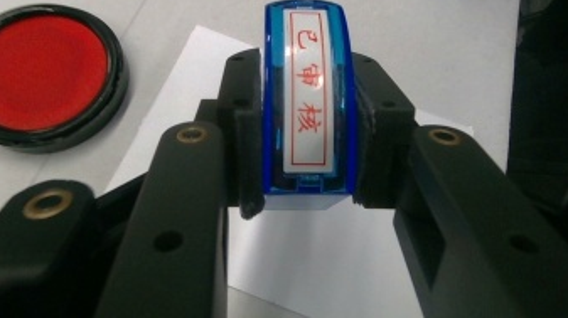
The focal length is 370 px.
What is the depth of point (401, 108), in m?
0.084
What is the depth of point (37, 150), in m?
0.150
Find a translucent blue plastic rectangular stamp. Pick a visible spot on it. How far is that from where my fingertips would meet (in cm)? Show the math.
Where the fingertips would meet: pixel (289, 100), depth ≈ 10.8 cm
Translucent blue plastic rectangular stamp: pixel (309, 84), depth ≈ 9.1 cm
Ahead = object depth - fingertip depth = 9.1 - 10.8 = -1.7 cm
Right of the fingertips ≈ 0.4 cm
Down from the fingertips ≈ -0.3 cm
Distance = √(ahead² + right² + down²) = √((-1.7)² + 0.4² + (-0.3)²) = 1.8 cm
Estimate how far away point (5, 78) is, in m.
0.154
